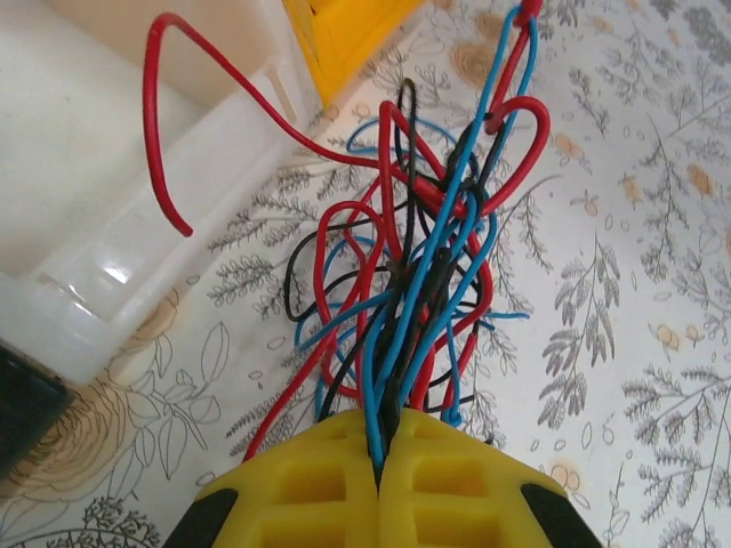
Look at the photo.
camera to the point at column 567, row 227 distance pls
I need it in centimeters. 22.7 centimeters
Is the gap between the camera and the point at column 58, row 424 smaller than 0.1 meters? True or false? false
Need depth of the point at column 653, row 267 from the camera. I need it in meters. 0.236 meters
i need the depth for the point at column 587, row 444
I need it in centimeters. 18.2 centimeters
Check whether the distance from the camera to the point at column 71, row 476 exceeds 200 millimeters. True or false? false
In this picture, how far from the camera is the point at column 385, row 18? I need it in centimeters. 19.4 centimeters
